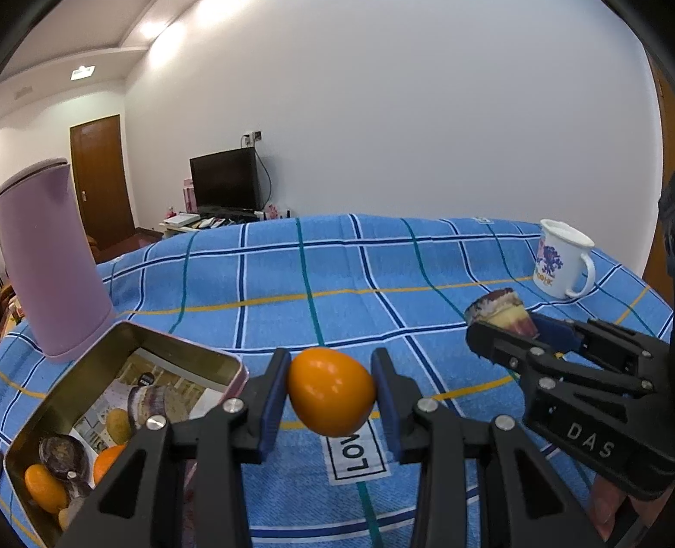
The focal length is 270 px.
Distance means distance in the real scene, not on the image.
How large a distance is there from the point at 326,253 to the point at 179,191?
267.7cm

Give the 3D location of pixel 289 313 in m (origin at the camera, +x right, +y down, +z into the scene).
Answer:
(-0.050, 0.042, 0.271)

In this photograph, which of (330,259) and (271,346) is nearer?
(271,346)

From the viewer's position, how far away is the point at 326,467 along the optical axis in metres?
0.129

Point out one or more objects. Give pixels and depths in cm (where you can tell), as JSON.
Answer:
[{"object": "table", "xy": [338, 270], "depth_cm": 32.9}, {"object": "open metal tin", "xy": [183, 346], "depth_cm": 16.6}, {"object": "white printed mug", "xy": [559, 264]}, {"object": "white label", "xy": [356, 458], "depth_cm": 13.4}, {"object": "tall pink kettle", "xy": [49, 262]}, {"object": "purple-and-yellow chunk", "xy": [146, 402], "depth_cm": 11.9}]

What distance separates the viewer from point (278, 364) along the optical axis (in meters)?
0.099

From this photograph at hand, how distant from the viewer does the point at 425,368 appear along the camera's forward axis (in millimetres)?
196

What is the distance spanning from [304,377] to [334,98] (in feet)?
5.039

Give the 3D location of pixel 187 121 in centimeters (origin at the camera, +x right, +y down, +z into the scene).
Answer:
(-136.5, -144.4, 185.3)

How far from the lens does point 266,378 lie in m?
0.090

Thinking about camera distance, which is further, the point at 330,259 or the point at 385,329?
the point at 330,259

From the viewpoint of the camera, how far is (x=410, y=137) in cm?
115.7

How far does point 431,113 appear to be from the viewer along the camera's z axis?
1.051 meters

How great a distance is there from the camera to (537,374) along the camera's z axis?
0.078m

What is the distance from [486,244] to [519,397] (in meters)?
0.265

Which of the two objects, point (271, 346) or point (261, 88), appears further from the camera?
point (261, 88)

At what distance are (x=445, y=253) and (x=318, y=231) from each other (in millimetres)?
180

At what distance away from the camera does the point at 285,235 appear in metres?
0.344
